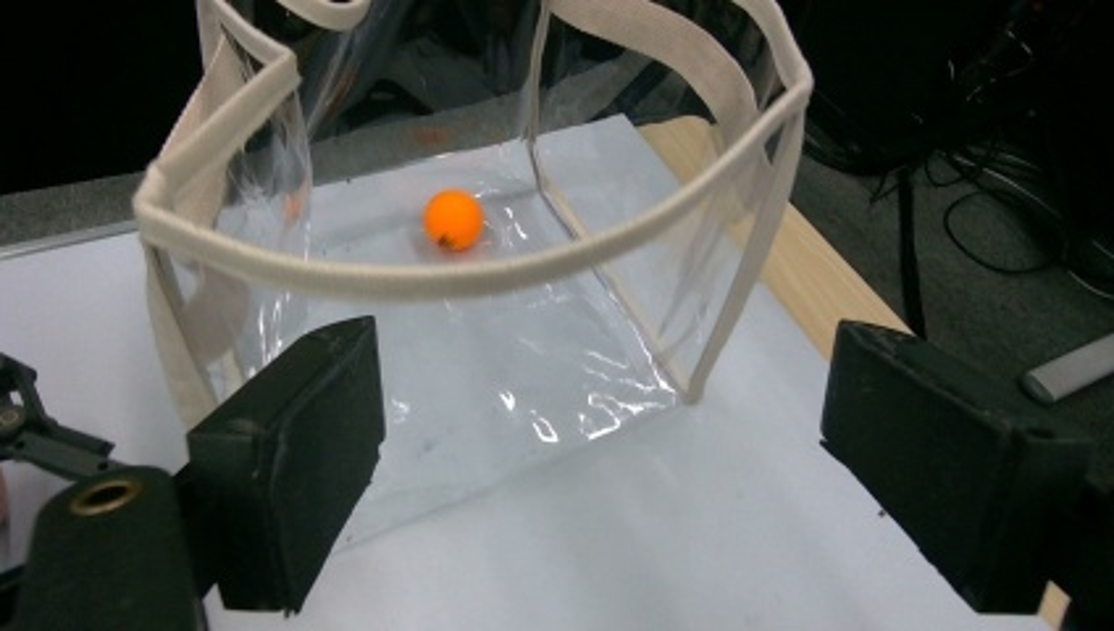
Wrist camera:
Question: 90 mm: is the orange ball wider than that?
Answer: No.

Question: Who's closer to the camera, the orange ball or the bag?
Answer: orange ball

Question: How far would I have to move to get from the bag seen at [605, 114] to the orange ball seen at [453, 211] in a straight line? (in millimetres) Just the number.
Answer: 193

